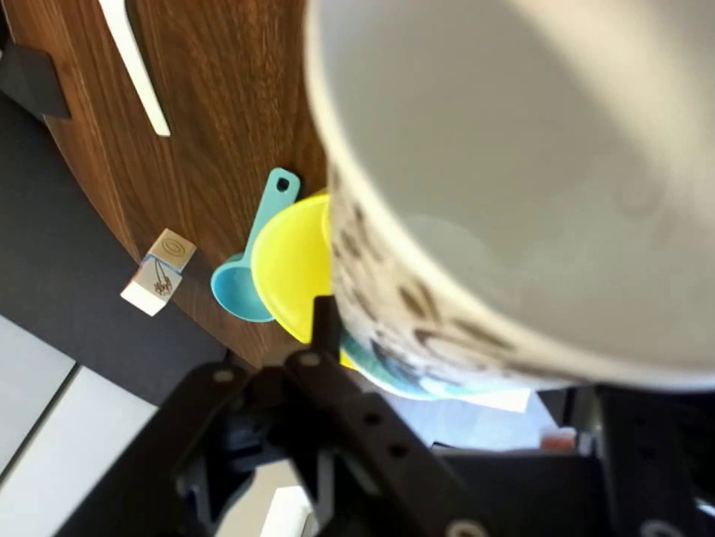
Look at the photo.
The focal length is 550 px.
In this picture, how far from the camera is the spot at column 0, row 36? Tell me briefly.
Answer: 1.751 m, roughly.
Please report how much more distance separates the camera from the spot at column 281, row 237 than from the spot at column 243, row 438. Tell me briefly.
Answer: Roughly 0.218 m.
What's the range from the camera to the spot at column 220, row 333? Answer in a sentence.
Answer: It's roughly 0.562 m from the lens.
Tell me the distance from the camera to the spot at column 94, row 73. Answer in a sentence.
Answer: The spot at column 94, row 73 sits about 0.350 m away.
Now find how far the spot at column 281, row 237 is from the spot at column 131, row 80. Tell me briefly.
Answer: About 0.145 m.
